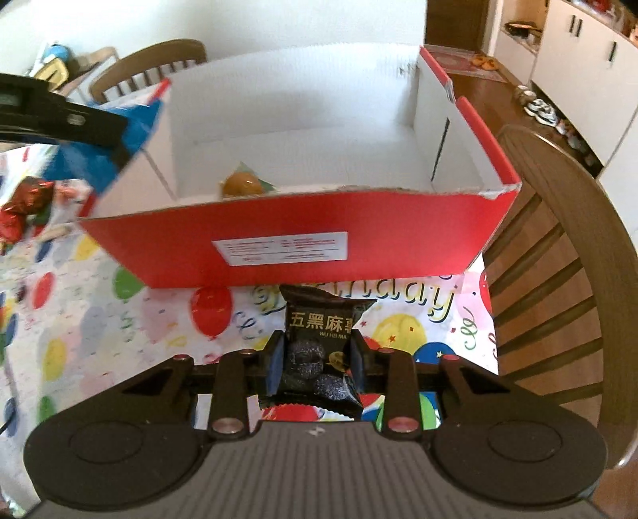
how much deeper in the frame is the orange-yellow snack located at column 243, row 184 than the black sesame snack packet located at column 319, row 343
Approximately 118mm.
Roughly how far is the black sesame snack packet located at column 319, row 343 from point column 217, row 248 in the actual scene?
Approximately 89mm.
Based on this photo, what's the distance between point column 451, row 291 and the orange-yellow snack located at column 243, row 184?
Approximately 192mm.
distance camera point column 375, row 143
Approximately 298mm.
